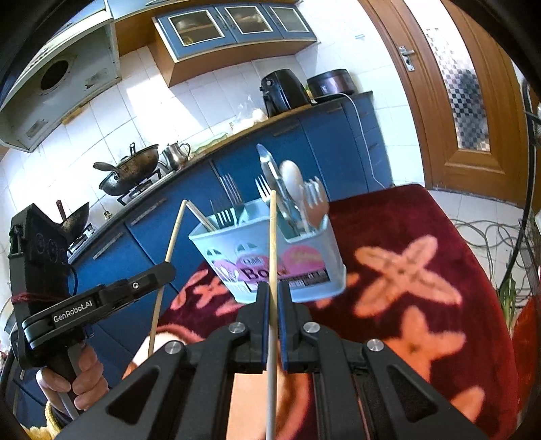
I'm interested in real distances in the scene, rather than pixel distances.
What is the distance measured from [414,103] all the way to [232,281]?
146.2 cm

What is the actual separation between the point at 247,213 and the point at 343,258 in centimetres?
16.6

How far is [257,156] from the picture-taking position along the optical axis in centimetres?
79.1

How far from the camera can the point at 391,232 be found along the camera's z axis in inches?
12.08

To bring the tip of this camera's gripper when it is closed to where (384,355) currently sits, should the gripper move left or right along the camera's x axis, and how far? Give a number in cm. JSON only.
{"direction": "right", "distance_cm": 4.3}

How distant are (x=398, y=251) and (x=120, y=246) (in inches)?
30.53

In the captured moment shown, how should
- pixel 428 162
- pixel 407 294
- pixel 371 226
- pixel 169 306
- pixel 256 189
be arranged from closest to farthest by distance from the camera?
pixel 407 294, pixel 371 226, pixel 169 306, pixel 256 189, pixel 428 162

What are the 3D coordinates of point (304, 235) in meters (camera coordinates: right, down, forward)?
(0.037, 0.001, 0.229)

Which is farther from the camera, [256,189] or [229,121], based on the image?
[229,121]

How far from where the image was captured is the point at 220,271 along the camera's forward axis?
1.001ft

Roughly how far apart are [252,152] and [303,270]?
0.650m

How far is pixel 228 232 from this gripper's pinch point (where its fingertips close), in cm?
13.5

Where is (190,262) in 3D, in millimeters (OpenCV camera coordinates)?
(-305, 102, 732)

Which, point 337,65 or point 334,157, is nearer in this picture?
point 334,157

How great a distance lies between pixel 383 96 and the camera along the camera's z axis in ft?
3.408

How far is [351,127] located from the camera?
3.466ft

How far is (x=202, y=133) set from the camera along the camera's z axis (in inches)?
43.32

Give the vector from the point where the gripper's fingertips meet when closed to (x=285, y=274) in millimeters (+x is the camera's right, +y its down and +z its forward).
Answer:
(17, 14, 134)

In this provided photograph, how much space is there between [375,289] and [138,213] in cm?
70.0

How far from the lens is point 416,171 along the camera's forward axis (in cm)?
121.7

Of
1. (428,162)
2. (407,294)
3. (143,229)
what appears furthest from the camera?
(428,162)

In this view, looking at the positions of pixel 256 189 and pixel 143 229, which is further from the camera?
pixel 256 189

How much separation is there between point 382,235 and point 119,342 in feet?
3.185

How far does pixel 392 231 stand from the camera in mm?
309

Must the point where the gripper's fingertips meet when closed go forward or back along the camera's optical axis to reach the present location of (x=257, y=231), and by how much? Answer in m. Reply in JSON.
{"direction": "forward", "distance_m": 0.104}

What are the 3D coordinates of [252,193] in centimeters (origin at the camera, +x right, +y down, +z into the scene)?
(-7.7, -16.7, 81.4)

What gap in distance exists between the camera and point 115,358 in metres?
0.590
